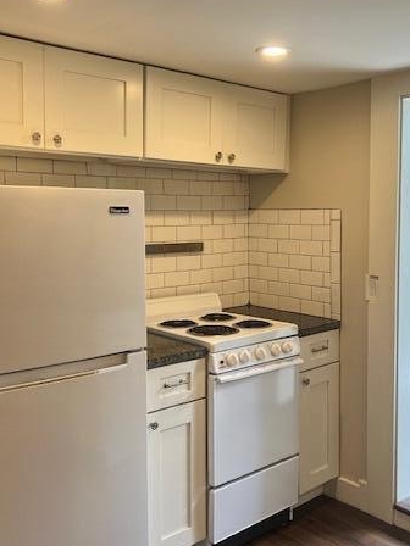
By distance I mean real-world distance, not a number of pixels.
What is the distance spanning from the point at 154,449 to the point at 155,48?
158cm

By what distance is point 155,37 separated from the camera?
6.87ft

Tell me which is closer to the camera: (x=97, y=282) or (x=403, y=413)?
(x=97, y=282)

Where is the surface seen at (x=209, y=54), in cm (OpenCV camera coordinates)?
(2, -90, 230)

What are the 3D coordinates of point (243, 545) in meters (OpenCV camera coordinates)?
(0.18, 1.25, 2.54)

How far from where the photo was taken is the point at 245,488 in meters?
2.46

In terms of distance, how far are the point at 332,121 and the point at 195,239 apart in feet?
3.12

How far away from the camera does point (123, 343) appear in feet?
6.51

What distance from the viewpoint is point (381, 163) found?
8.53 feet

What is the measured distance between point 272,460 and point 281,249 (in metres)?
1.16

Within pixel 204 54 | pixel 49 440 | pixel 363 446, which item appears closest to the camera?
pixel 49 440

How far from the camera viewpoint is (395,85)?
8.30 ft

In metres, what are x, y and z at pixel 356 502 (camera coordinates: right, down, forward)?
(0.78, 1.18, 2.83)

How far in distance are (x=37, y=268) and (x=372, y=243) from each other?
161 cm

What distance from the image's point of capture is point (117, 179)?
2.73 m

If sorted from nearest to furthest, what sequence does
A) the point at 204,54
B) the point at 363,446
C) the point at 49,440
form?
1. the point at 49,440
2. the point at 204,54
3. the point at 363,446

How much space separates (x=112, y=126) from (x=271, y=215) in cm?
117

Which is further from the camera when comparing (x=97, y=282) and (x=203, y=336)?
(x=203, y=336)

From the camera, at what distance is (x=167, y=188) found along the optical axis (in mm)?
2925

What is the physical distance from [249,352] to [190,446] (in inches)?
18.2

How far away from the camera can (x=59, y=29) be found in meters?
2.03

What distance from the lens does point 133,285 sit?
2.00m

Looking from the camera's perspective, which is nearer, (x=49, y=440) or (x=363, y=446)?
(x=49, y=440)
